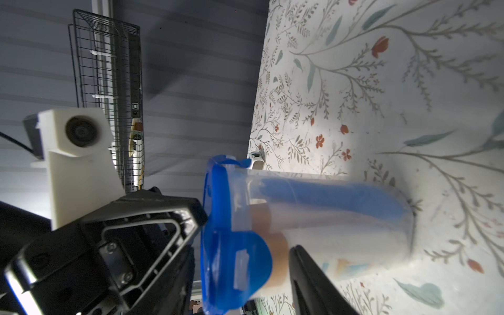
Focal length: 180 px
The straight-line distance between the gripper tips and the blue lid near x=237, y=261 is 2 centimetres.
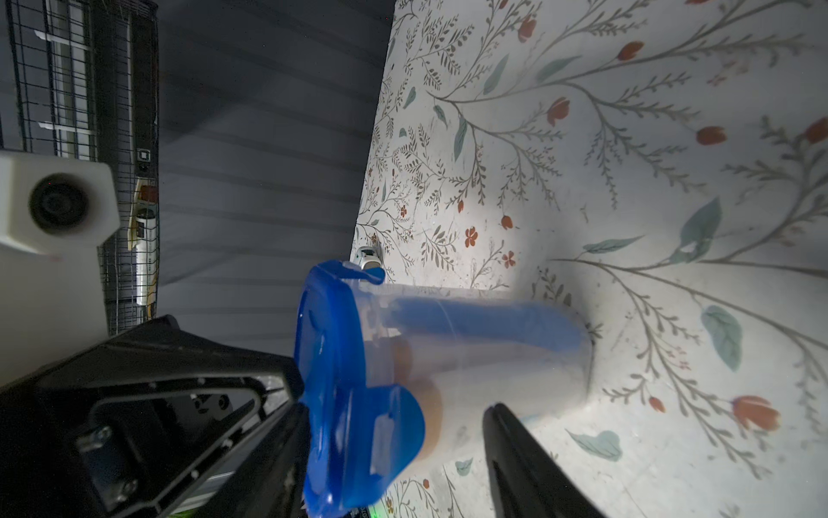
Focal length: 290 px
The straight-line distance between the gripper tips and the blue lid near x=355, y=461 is 2 centimetres.
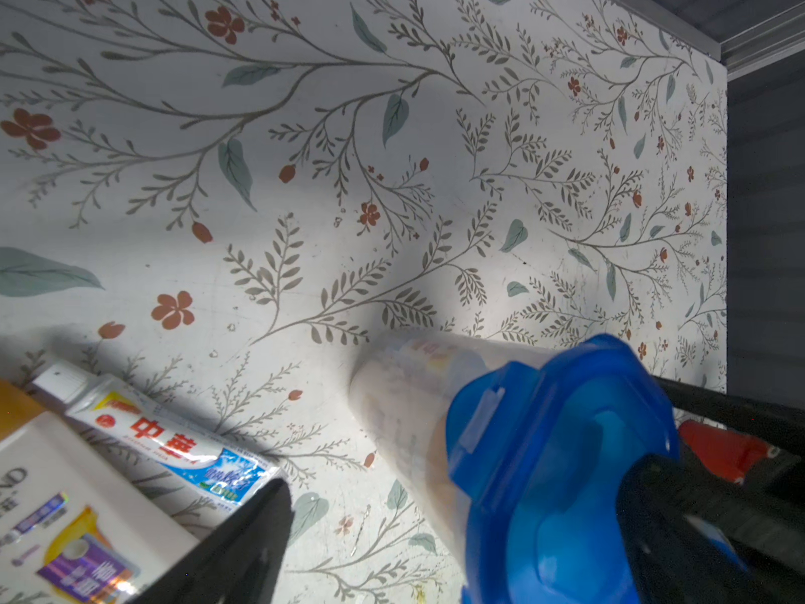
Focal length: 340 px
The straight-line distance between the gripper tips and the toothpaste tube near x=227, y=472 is 13 centimetres.
